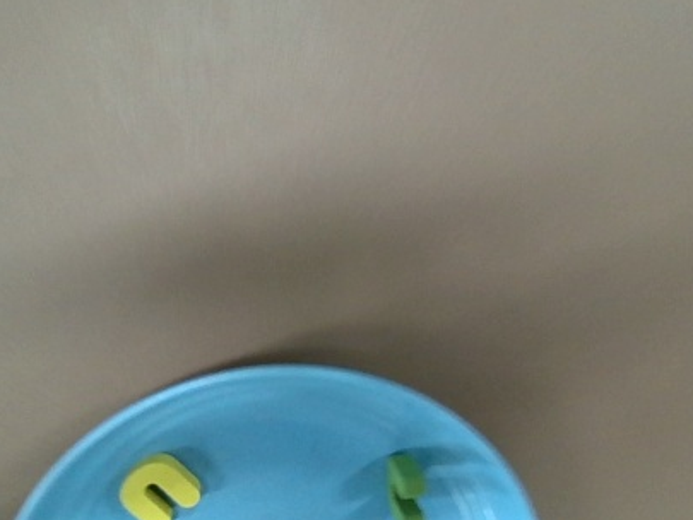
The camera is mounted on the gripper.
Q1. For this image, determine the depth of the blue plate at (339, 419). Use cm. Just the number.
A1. 23.6

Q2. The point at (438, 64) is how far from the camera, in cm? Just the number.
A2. 23.2

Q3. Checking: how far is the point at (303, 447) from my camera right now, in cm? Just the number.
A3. 23.9

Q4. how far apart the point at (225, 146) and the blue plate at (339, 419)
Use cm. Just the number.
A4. 10.4

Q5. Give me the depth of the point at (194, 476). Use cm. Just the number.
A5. 23.3

